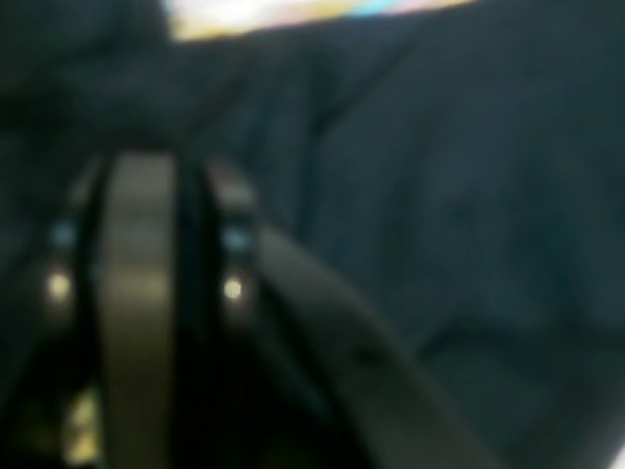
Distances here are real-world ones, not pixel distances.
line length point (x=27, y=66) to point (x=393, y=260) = 0.085 m
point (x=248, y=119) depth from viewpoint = 0.172 m
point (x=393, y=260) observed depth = 0.168 m
